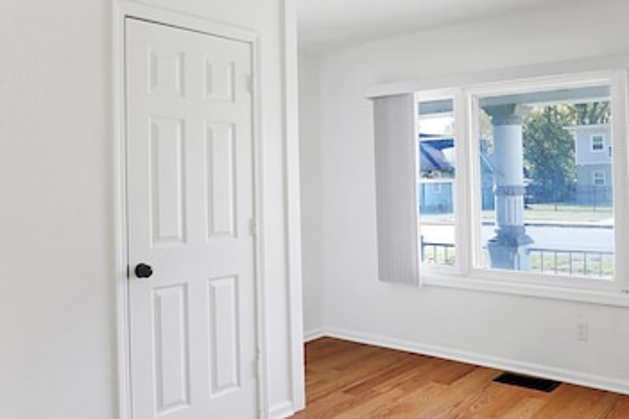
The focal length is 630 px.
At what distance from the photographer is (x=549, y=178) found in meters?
3.97

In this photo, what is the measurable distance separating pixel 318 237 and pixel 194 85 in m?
2.44

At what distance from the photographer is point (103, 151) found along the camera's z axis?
283 cm

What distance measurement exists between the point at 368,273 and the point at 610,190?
203 centimetres

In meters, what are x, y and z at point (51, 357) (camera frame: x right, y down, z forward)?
(-1.04, 0.59, 2.71)

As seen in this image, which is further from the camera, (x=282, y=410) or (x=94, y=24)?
(x=282, y=410)

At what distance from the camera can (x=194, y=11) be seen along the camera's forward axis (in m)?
3.15

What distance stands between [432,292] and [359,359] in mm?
725

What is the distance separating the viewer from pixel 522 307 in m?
4.09

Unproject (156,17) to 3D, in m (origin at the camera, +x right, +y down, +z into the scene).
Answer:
(-0.71, -0.89, 2.99)

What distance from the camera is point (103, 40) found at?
283cm

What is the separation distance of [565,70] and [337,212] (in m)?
2.20

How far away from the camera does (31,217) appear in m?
2.63

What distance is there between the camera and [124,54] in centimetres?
289

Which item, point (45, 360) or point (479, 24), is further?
point (479, 24)

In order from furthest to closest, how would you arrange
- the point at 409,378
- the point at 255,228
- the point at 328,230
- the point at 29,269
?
the point at 328,230
the point at 409,378
the point at 255,228
the point at 29,269

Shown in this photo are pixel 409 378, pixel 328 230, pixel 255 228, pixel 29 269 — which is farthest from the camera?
pixel 328 230

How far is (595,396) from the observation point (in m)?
3.61

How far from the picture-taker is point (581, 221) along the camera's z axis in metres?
3.84

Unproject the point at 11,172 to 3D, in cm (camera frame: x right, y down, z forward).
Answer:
(-114, -14, 258)

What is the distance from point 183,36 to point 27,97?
805 millimetres

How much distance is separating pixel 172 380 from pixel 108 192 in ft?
3.10

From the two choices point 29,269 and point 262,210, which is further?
point 262,210
